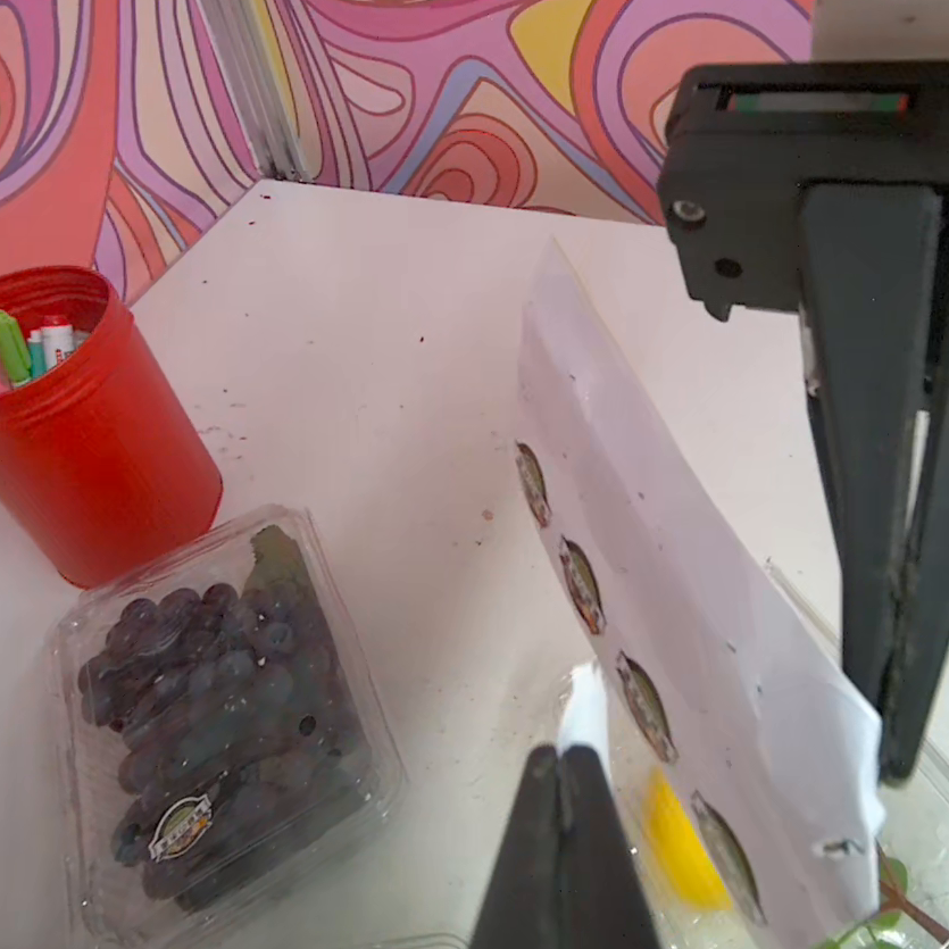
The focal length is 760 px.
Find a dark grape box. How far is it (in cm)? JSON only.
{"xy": [231, 764], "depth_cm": 32.3}
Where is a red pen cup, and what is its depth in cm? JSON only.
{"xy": [88, 451], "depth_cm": 41.4}
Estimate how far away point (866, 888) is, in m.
0.103
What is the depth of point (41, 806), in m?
0.386
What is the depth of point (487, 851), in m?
0.355
